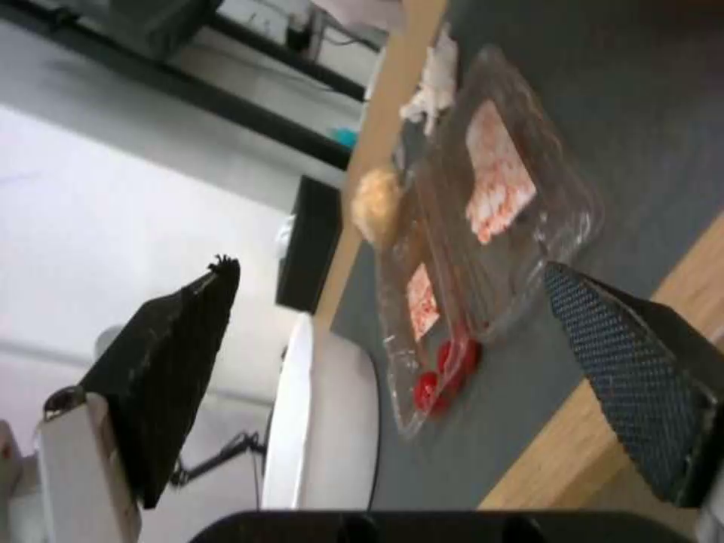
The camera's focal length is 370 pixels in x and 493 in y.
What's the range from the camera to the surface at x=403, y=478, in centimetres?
approximately 36.6 centimetres
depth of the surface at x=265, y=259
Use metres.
approximately 0.940 metres
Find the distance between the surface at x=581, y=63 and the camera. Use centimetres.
approximately 24.9 centimetres
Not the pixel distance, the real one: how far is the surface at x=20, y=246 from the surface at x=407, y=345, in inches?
approximately 38.3 inches
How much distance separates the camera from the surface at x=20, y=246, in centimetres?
approximately 84.8 centimetres
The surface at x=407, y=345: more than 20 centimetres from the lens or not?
yes
